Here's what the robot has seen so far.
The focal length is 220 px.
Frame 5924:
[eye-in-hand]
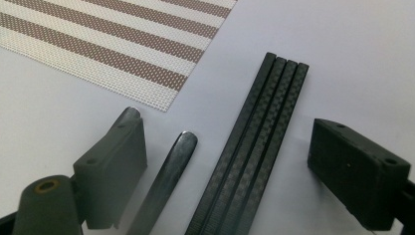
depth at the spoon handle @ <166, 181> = 95 mm
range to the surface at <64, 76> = 128 mm
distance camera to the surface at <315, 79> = 124 mm
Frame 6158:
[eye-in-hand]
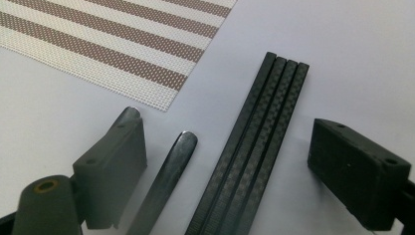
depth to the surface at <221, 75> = 126 mm
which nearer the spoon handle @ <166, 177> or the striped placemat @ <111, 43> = the spoon handle
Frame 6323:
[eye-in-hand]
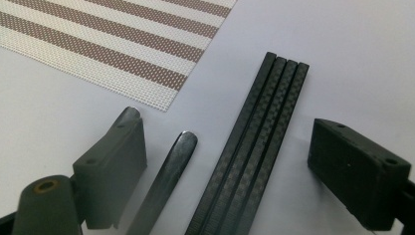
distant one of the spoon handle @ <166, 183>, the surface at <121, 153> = the spoon handle @ <166, 183>
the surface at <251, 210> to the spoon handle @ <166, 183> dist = 37 mm
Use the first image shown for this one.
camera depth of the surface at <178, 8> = 156 mm
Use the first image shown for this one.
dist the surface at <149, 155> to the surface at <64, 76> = 75 mm
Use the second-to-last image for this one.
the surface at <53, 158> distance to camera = 103 mm
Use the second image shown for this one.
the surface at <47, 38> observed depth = 142 mm
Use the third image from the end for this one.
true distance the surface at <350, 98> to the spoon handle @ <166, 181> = 106 mm
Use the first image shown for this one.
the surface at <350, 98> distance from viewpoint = 118 mm
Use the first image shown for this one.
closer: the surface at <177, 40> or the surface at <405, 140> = the surface at <405, 140>
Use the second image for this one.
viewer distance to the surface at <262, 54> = 133 mm
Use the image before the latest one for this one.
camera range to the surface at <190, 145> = 102 mm
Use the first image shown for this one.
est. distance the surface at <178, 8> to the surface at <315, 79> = 105 mm
